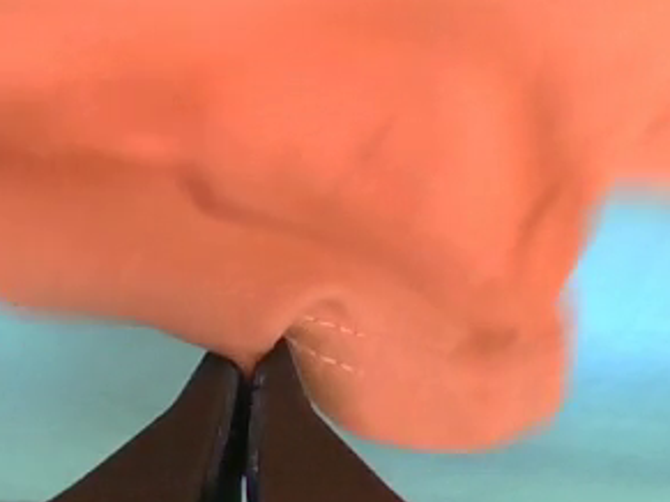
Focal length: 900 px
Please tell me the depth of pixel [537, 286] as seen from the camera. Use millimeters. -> 217 millimeters.
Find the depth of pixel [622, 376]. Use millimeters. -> 232 millimeters.
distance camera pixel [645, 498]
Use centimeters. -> 24.6 centimeters.
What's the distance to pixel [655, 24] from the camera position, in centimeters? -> 20.0 centimeters.
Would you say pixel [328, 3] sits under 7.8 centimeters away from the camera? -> No.
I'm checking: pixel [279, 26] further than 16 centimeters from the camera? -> Yes.
